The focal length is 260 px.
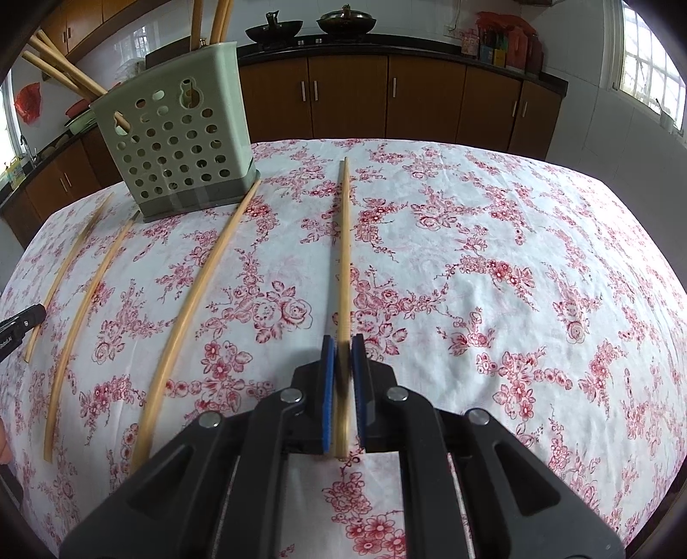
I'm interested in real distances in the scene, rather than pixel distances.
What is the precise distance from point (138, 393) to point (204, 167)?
184 millimetres

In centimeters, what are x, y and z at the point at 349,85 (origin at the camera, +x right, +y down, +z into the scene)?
(3.3, -94.8, 102.9)

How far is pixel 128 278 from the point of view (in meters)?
0.17

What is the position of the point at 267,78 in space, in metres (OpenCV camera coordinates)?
(-0.359, -0.969, 0.956)

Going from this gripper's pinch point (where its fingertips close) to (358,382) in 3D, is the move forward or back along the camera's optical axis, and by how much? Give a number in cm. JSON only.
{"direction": "back", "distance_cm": 4.7}

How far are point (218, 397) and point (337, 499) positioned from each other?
76 millimetres

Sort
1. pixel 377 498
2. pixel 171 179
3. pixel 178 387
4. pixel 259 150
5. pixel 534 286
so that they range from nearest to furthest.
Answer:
1. pixel 377 498
2. pixel 178 387
3. pixel 534 286
4. pixel 171 179
5. pixel 259 150

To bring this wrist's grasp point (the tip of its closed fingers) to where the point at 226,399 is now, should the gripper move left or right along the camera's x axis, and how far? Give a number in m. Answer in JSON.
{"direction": "left", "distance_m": 0.060}

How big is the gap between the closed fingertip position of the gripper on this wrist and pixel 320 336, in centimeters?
1.7

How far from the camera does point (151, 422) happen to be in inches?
3.93

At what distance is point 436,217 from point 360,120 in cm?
124.9

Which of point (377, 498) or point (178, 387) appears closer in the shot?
point (377, 498)

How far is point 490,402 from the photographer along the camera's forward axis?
0.11 metres

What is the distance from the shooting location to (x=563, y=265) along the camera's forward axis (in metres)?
0.17

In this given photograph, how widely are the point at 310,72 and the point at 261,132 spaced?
41.1 cm

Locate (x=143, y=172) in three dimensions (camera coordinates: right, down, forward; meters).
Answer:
(-0.184, -0.099, 0.177)

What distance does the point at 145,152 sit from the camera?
6.37 inches

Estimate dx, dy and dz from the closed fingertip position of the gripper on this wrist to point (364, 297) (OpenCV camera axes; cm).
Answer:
(1.2, -2.6, 2.5)

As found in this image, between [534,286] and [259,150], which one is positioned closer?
[534,286]

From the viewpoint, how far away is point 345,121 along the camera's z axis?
46.65 inches

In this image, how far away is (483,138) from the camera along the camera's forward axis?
1.24 metres

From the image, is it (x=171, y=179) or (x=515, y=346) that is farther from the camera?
(x=171, y=179)

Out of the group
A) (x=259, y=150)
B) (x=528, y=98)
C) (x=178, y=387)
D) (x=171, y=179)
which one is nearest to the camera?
(x=178, y=387)

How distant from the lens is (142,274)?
16.9 centimetres

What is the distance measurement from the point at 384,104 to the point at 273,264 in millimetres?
1320

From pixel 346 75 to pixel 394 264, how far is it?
4.165 ft

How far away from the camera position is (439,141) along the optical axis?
127.9 cm
